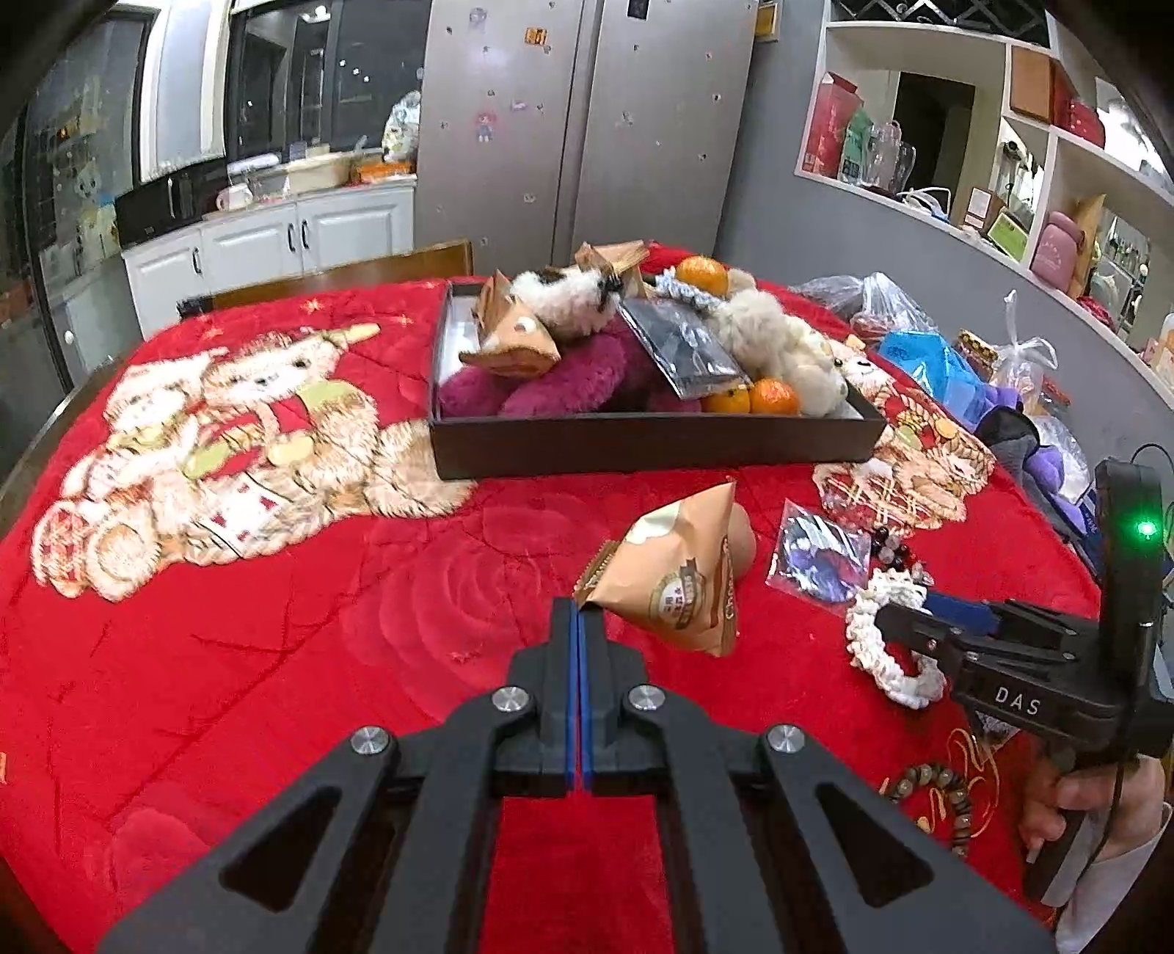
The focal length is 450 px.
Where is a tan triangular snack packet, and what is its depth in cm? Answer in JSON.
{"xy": [666, 577], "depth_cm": 11.7}
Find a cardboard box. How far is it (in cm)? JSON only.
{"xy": [470, 448], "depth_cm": 22.1}
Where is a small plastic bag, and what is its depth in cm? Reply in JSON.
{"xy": [821, 561], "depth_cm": 21.4}
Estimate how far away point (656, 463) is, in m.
0.253
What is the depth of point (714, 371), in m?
0.256
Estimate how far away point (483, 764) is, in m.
0.061
